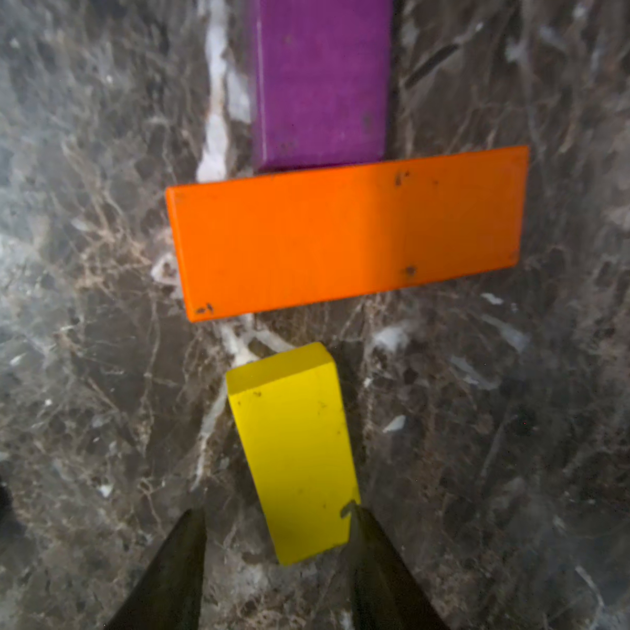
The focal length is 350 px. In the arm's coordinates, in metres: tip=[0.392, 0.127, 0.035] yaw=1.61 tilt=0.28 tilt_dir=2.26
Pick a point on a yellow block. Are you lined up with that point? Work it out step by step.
Yellow block: at (287, 408)
Going straight down, the gripper lands at: (266, 503)
Error right in the image ≈ 0.005 m
Error up in the image ≈ 0.029 m
Image right, in the arm's axes = (cos(yaw), sin(yaw)) = (cos(1.61), sin(1.61)) = (-0.039, 0.999)
Image up, in the arm's axes = (-sin(yaw), cos(yaw)) = (-0.999, -0.039)
Move = error right × image right + error up × image up = 0.005 × (-0.039, 0.999) + 0.029 × (-0.999, -0.039) = (-0.029, 0.004) m
Goal = tip + move = (0.392, 0.127) + (-0.029, 0.004) = (0.363, 0.131) m
Distance to move = √((-0.029)² + 0.004²) = 0.029 m
Lined up (within 0.02 m)? 0.029 ≥ 0.02, so no
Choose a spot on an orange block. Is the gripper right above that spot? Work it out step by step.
Orange block: at (287, 239)
Going straight down, the gripper lands at: (266, 503)
Error right in the image ≈ 0.005 m
Error up in the image ≈ 0.070 m
Image right, in the arm's axes = (cos(yaw), sin(yaw)) = (cos(1.61), sin(1.61)) = (-0.039, 0.999)
Image up, in the arm's axes = (-sin(yaw), cos(yaw)) = (-0.999, -0.039)
Move = error right × image right + error up × image up = 0.005 × (-0.039, 0.999) + 0.070 × (-0.999, -0.039) = (-0.070, 0.002) m
Goal = tip + move = (0.392, 0.127) + (-0.070, 0.002) = (0.322, 0.129) m
Distance to move = √((-0.070)² + 0.002²) = 0.070 m
Lined up (within 0.02 m)? 0.070 ≥ 0.02, so no
